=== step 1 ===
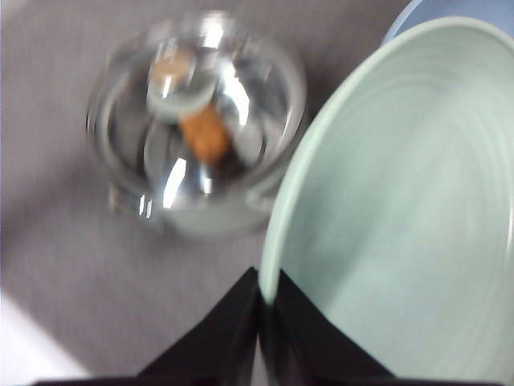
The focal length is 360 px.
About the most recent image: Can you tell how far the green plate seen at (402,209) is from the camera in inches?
6.8
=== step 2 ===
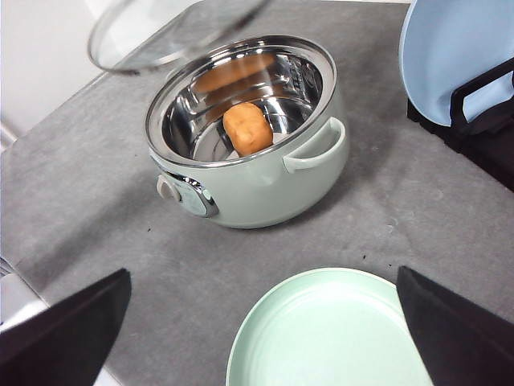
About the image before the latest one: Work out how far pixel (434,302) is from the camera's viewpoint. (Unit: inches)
7.3
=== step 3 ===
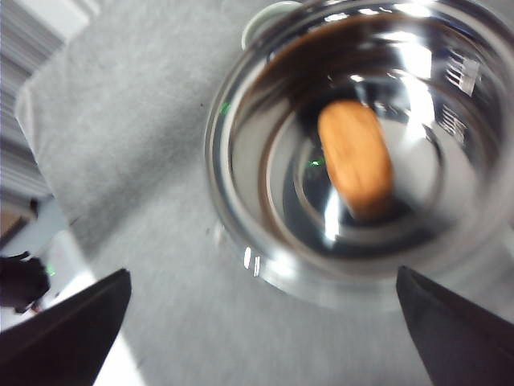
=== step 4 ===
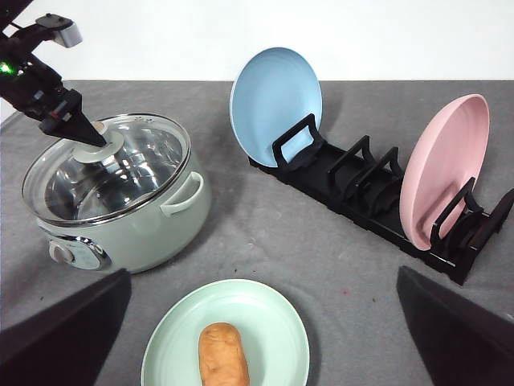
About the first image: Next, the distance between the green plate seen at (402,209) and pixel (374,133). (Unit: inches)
1.7
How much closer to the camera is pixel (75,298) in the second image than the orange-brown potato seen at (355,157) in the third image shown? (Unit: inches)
7.8
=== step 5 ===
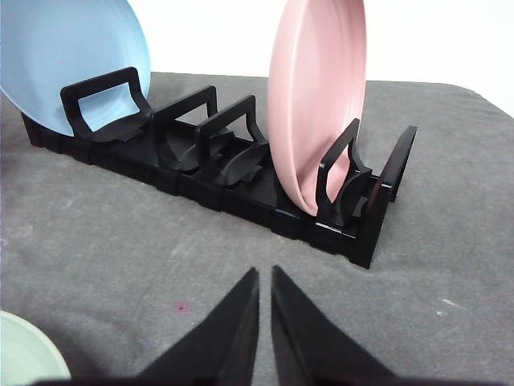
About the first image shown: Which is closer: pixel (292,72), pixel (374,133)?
pixel (374,133)
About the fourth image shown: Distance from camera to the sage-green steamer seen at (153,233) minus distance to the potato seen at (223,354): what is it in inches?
3.6
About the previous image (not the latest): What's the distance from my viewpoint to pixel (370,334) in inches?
17.6
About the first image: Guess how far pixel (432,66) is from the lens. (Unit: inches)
6.0
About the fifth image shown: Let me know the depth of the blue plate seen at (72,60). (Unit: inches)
16.7
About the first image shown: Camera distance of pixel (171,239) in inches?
19.0
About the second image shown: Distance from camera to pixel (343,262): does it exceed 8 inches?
Yes
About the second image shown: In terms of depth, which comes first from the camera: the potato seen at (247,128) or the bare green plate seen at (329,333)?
bare green plate
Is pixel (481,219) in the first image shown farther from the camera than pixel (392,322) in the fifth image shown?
No
